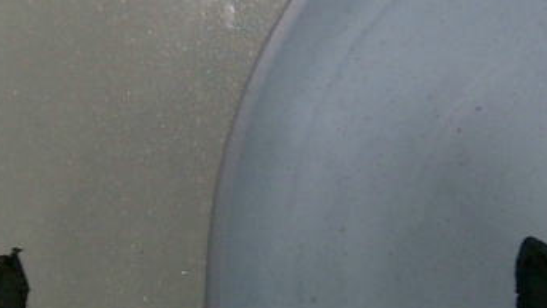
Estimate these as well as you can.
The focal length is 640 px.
Q1. In which direction and by how much should the end effector translate sideways to align with the plate at column 450, row 200?
A1. right by 4.5 centimetres

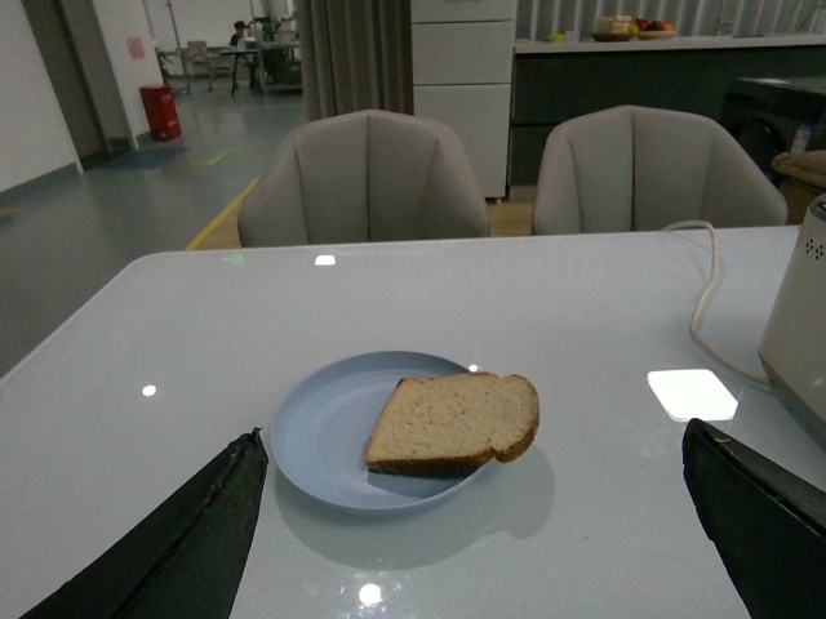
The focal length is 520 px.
Q2. In which direction and by how much should the end effector translate sideways to align with the plate at column 323, row 426?
A2. left by 9.1 centimetres

